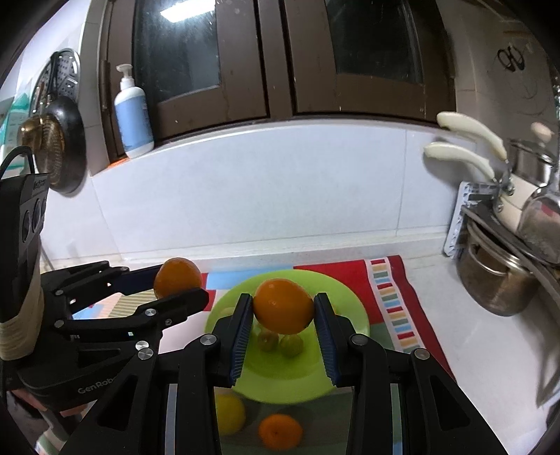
Operator: Roughly how much farther back than the lemon at (229, 413) is the lotion bottle at (133, 116)?
1. 41.8 cm
2. 10.6 cm
3. 83.1 cm
4. 21.0 cm
Robot: 2
Operator: Depth reading at the patterned mat at (396, 308)?
1. 44.0 cm
2. 28.5 cm
3. 105.2 cm
4. 68.1 cm
Robot: 2
Operator: How far from the camera would you say pixel (170, 209) is?
1. 68.6 cm
2. 34.1 cm
Robot: 2
Operator: What's the as-the-crow-flies distance from pixel (405, 169) to the lemon at (229, 413)?
1. 21.3 cm
2. 11.1 cm
3. 79.2 cm
4. 41.1 cm
Robot: 4
Operator: Checking: how far is pixel (387, 162) from my camera right now?
1. 30.2 cm
2. 3.2 cm
3. 14.2 cm
4. 6.7 cm
Robot: 1
